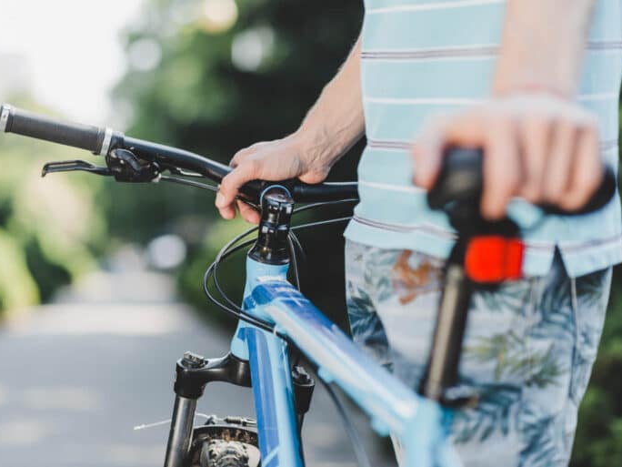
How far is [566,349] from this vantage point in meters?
1.05

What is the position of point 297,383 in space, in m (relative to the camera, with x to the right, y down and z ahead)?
(-0.02, 0.25, 1.44)

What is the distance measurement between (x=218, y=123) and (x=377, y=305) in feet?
28.5

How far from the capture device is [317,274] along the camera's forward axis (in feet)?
26.2

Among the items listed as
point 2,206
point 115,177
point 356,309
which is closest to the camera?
point 356,309

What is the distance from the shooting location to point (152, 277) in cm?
5260

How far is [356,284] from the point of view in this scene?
4.06 ft

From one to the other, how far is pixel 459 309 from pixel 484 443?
0.92 ft

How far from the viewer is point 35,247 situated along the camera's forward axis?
23.3 meters

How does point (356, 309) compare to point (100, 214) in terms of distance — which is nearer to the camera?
point (356, 309)

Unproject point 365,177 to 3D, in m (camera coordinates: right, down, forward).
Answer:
(0.07, -0.08, 1.21)

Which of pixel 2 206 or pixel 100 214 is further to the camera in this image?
pixel 100 214

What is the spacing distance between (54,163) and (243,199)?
0.33 metres

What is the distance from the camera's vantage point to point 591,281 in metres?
1.09

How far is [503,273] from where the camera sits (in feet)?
2.55

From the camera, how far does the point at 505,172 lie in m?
0.69

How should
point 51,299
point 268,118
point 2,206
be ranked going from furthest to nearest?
1. point 51,299
2. point 2,206
3. point 268,118

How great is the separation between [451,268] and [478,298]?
8.3 inches

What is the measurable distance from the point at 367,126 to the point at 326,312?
6843 mm

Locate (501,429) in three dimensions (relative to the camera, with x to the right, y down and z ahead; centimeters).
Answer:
(23, 23, 104)

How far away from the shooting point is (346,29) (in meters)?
8.48

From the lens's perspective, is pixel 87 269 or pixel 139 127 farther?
pixel 87 269

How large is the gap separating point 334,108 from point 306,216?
6.45 m
